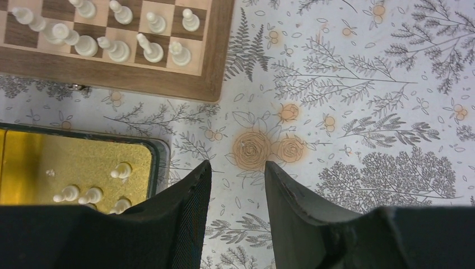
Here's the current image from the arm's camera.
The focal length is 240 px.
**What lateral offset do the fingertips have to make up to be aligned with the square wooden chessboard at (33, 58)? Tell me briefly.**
Something like 19.5 cm to the left.

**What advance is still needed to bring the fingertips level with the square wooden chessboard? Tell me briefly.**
12.1 cm more.

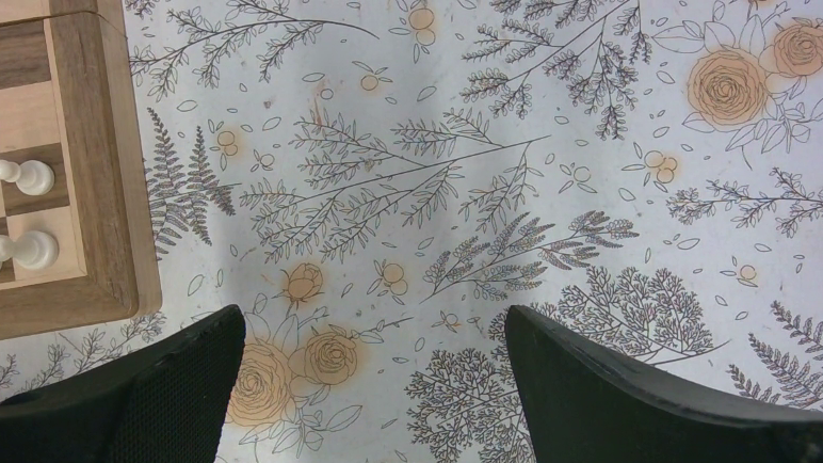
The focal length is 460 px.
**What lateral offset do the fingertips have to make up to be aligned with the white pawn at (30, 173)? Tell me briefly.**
Something like 15.4 cm to the left.

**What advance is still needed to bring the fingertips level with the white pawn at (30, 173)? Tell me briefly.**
7.8 cm more.

